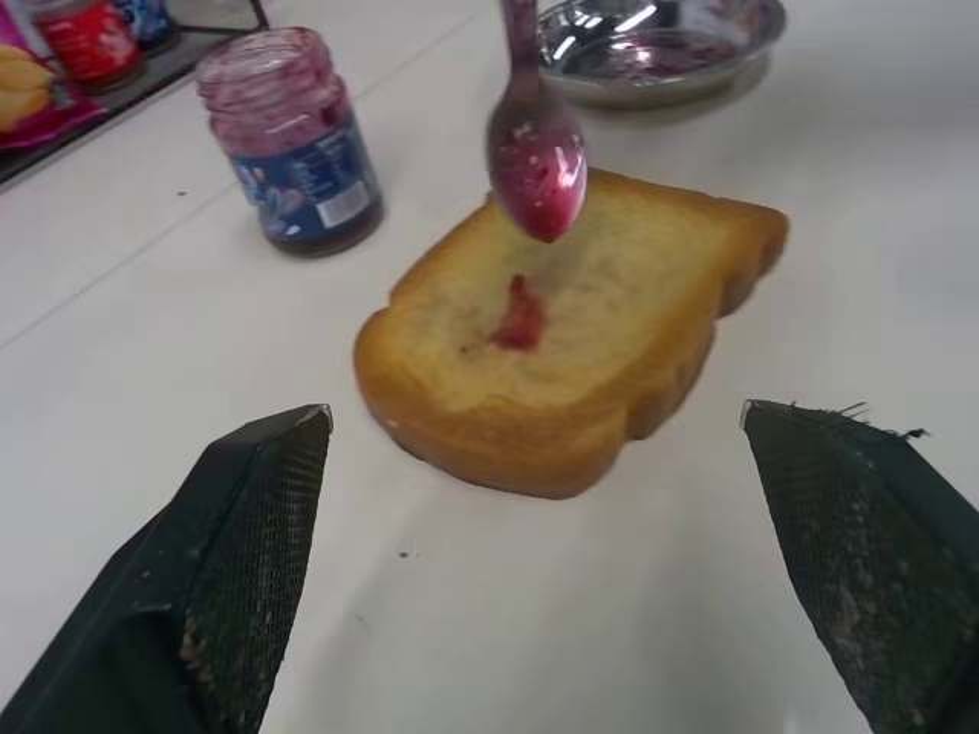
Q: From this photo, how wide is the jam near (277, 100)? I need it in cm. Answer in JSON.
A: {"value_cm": 5.4}
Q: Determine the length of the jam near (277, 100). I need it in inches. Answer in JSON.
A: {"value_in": 3.6}
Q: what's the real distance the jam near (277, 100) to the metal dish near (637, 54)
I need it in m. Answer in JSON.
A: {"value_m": 0.225}
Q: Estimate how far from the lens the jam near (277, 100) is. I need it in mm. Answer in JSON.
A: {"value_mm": 229}
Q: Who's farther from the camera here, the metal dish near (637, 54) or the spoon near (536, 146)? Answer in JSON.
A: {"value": "metal dish"}
